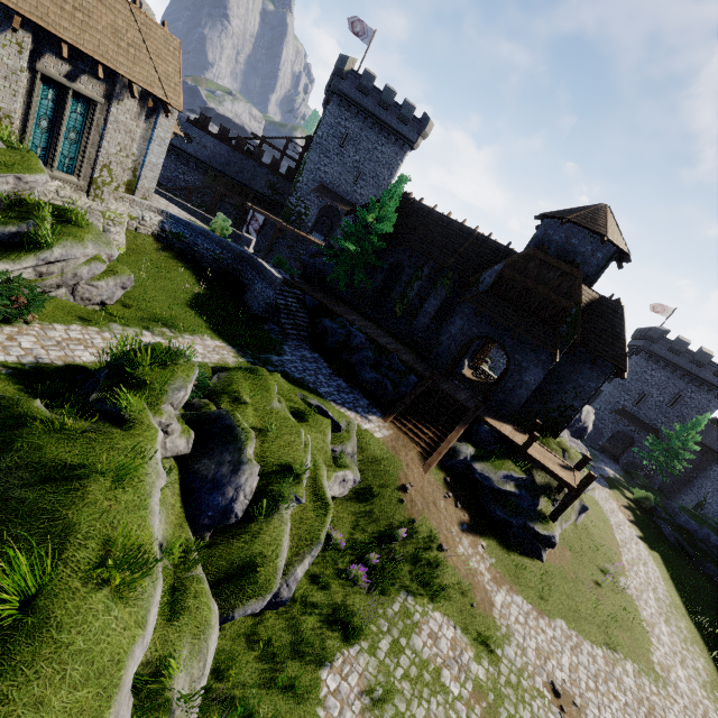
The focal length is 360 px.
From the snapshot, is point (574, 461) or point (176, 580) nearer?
point (176, 580)

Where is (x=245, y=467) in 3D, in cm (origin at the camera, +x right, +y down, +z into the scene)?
(-293, 279, 925)

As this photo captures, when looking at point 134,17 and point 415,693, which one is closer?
point 415,693

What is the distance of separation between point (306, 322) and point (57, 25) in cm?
1593

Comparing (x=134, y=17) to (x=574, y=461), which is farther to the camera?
(x=574, y=461)

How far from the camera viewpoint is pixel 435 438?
18.0 meters

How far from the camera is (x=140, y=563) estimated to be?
5309 mm

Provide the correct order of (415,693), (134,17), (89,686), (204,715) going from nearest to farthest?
1. (89,686)
2. (204,715)
3. (415,693)
4. (134,17)

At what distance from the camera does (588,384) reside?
2184 centimetres

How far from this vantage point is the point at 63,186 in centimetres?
1631

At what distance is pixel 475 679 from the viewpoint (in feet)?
35.2

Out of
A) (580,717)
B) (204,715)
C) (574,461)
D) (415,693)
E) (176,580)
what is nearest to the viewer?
(204,715)

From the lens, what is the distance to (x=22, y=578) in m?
4.64

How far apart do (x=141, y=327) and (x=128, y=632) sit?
1129 cm

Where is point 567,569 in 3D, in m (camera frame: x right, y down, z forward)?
(10.62, 10.73, 18.31)

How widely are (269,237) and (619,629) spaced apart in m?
42.6

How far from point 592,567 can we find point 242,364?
71.7ft

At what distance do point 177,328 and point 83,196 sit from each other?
853 cm

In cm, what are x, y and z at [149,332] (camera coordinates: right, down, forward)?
(-798, -101, 1370)

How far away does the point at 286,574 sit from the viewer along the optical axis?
954cm

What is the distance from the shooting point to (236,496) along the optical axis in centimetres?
899

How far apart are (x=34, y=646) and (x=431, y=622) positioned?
10.9 m

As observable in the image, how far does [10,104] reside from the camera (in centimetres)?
1366
